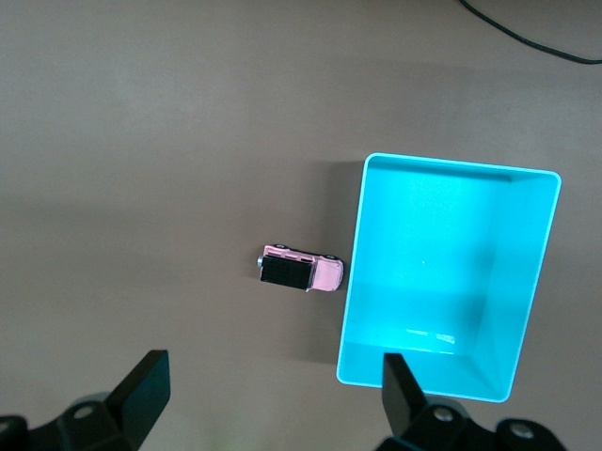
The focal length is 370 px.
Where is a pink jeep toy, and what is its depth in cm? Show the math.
Location: (287, 267)
Endpoints: (258, 260), (342, 278)
Apparent span = √((342 - 258)² + (278 - 260)²) = 86 px
Physical span ≈ 12.3 cm
Depth = focal length × physical span / apparent span = 370 × 12.3 / 86 = 52.9 cm
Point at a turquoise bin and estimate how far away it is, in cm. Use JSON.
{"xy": [452, 234], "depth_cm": 53.3}
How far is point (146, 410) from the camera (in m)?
0.128
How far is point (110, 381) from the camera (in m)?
0.618
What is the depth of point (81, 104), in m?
0.538
